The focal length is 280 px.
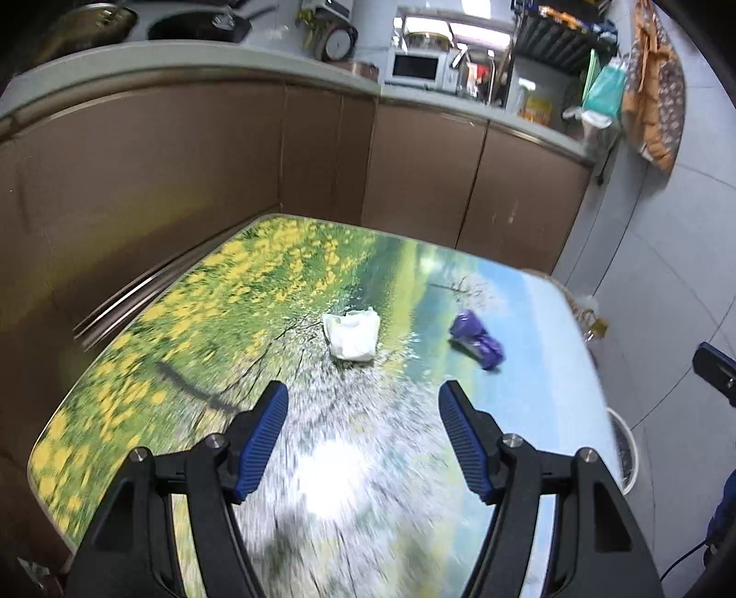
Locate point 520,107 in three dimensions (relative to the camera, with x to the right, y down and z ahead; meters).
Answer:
(0.829, -1.081, 1.044)

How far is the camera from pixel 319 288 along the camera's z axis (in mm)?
350

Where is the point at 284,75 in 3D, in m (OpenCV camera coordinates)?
(-0.177, -0.520, 0.446)

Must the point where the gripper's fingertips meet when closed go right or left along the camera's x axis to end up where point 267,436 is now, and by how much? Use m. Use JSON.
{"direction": "left", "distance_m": 0.033}

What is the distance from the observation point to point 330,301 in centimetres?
33.1

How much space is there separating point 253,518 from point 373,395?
144 millimetres

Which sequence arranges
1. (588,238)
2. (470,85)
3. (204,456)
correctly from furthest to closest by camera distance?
(470,85), (588,238), (204,456)

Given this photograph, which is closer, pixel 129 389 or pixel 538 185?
pixel 129 389

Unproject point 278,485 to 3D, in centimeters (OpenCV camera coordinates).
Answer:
(-6.1, 12.4, 16.6)

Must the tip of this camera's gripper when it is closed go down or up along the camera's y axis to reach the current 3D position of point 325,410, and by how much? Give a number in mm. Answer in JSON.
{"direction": "down", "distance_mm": 48}

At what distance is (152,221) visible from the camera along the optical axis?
34.5 cm

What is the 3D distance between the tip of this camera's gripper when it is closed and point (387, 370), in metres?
0.14

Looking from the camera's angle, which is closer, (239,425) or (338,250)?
(239,425)

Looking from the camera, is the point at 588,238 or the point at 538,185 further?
the point at 538,185

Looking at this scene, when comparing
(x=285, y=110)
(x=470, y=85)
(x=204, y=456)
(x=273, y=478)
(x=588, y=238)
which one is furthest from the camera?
(x=470, y=85)

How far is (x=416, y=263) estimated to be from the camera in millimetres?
427

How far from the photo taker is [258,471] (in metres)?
0.07

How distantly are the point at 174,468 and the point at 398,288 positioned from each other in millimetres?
335

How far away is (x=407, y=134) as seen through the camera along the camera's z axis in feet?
3.17

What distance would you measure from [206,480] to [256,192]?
630mm

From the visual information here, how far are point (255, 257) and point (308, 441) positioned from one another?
289 mm

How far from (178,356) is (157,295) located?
23.8 centimetres

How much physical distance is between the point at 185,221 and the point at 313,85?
48.5cm

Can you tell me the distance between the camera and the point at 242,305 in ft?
1.01

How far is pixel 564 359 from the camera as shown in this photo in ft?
0.98

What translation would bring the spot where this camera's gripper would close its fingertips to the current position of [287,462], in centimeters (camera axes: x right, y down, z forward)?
(-5.6, 7.7, 5.1)

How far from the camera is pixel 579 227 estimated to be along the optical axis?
83.0 cm
